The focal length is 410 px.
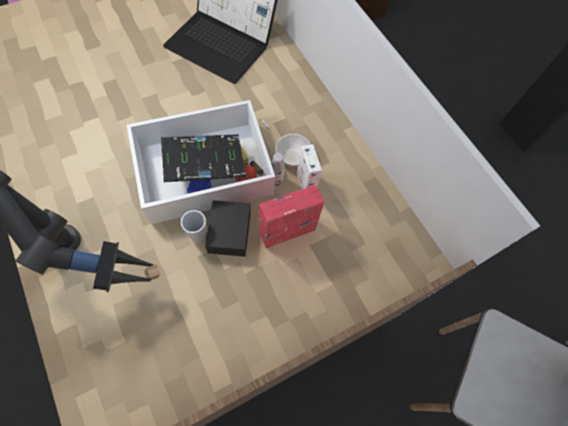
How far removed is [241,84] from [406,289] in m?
0.936

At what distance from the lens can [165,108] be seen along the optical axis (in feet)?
4.862

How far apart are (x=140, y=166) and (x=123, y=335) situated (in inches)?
20.16

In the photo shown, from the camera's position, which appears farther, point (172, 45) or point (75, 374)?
point (172, 45)

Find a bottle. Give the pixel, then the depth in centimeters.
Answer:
(278, 168), 127.8 centimeters

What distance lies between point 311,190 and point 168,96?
71.8cm

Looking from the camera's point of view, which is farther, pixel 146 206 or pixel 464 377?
pixel 464 377

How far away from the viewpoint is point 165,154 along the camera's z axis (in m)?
1.259

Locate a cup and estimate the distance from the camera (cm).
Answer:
[193, 224], 126.2 cm

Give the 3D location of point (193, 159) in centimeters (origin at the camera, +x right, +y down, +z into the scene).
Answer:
(-27.6, -16.5, 126.7)

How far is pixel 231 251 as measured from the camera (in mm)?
1231

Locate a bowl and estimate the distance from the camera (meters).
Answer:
(291,148), 1.433 meters

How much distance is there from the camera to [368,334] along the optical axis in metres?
1.986

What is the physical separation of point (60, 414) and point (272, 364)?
0.559 m

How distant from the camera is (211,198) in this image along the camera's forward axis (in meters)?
1.258

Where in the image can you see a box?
(290, 216)

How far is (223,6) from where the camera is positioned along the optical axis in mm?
1609

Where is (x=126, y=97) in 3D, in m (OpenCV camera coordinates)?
(-0.570, -0.419, 1.494)

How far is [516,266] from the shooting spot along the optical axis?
85.48 inches

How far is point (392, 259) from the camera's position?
1.288 m

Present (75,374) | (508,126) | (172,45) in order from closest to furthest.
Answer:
1. (75,374)
2. (172,45)
3. (508,126)
